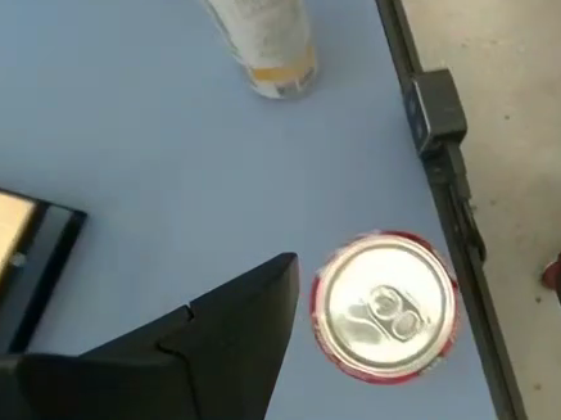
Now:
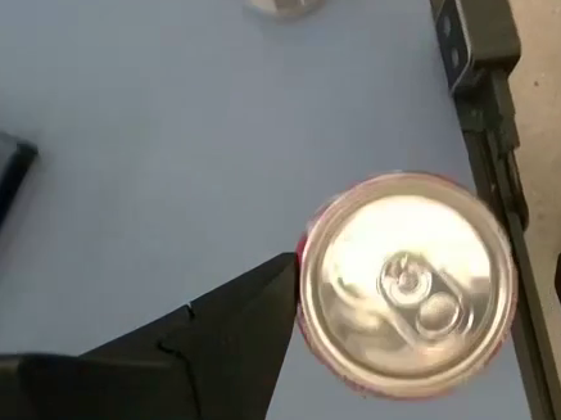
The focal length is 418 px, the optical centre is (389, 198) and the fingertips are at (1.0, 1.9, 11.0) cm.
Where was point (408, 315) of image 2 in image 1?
[387, 325]
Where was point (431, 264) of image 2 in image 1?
[401, 292]
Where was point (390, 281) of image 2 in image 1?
[375, 304]
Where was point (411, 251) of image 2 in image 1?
[388, 284]
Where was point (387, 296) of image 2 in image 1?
[373, 313]
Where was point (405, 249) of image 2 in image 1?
[384, 283]
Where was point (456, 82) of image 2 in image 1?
[421, 149]
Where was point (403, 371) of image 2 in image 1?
[382, 366]
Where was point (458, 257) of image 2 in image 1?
[419, 287]
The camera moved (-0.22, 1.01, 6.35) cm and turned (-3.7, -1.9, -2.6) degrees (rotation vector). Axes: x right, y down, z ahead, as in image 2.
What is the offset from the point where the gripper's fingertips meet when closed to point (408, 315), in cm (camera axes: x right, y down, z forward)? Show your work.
Match in image 1: (387, 325)
Lens distortion: small
Corrected for the turn = (387, 325) rotated by (3.7, 1.9, 2.6) degrees = (396, 296)
Shift in y = 296 - 315 = -19 px
Pixels from centre = 296 - 198 = 98 px
Depth = (focal length * move down - pixels from centre * move ahead) / shift = (418 * 1.01 - 98 * 6.35) / (-19) = (422.18 - 622.3) / (-19) = -200.12 / (-19) = 10.5 cm
Right of the camera = (x - centre x) * depth / focal length = (408 - 389) * 10.5 / 418 = 0.5 cm
Down from the camera = (y - centre y) * depth / focal length = (315 - 198) * 10.5 / 418 = 2.9 cm
Offset = (right, down, depth) - fingertips = (0.5, 2.9, 10.5) - (1.0, 1.9, 11.0) = (-0.5, 1.0, -0.5) cm
If I closed now, would that point be between the fingertips? yes
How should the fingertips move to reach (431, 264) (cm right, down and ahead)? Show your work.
Match in image 1: (401, 292)
Lens distortion: small
Corrected for the turn = (401, 292) rotated by (3.7, 1.9, 2.6) degrees = (411, 265)
Shift in x = 411 - 431 = -20 px
Pixels from centre = 411 - 389 = 22 px
Depth = (focal length * move right - pixels from centre * move ahead) / shift = (418 * (-0.22) - 22 * 6.35) / (-20) = (-91.96 - 139.7) / (-20) = -231.66 / (-20) = 11.6 cm
Right of the camera = (x - centre x) * depth / focal length = (431 - 389) * 11.6 / 418 = 1.2 cm
Down from the camera = (y - centre y) * depth / focal length = (264 - 198) * 11.6 / 418 = 1.8 cm
Offset = (right, down, depth) - fingertips = (1.2, 1.8, 11.6) - (1.0, 1.9, 11.0) = (0.2, -0.1, 0.6) cm
If I closed now, would that point be between the fingertips? maybe
